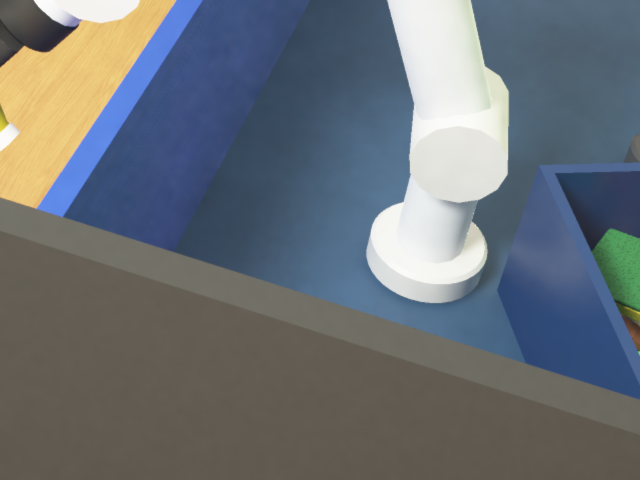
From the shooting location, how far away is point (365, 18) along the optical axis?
5.912 feet

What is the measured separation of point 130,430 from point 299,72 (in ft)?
3.365

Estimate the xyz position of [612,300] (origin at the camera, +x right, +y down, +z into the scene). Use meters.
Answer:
(0.251, 0.052, 1.257)

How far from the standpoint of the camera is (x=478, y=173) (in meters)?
1.351

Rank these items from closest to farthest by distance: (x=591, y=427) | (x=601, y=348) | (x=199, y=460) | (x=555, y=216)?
(x=591, y=427) < (x=199, y=460) < (x=601, y=348) < (x=555, y=216)

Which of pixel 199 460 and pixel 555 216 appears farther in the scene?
pixel 555 216

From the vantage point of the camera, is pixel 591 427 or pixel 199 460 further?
pixel 199 460

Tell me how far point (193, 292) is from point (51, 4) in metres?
0.736

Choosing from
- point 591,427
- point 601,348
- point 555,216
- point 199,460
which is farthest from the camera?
point 555,216

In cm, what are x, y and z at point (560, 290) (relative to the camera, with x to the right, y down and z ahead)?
(22.0, 4.6, 133.7)

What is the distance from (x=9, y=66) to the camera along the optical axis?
2.989 m

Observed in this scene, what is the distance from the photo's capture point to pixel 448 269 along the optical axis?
145.1cm

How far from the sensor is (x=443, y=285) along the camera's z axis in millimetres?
1443

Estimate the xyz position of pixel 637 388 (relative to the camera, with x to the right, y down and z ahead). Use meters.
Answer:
(0.259, 0.121, 1.195)

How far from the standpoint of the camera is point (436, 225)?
142.0 centimetres

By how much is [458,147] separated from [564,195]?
109mm

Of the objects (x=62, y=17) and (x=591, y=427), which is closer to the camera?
(x=591, y=427)

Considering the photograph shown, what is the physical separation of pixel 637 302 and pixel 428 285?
21.3 centimetres

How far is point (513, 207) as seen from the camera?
1.588m

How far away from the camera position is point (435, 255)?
4.749ft

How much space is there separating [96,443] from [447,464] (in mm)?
183

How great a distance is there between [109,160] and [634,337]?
0.575 m

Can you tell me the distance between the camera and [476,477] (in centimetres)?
67.2
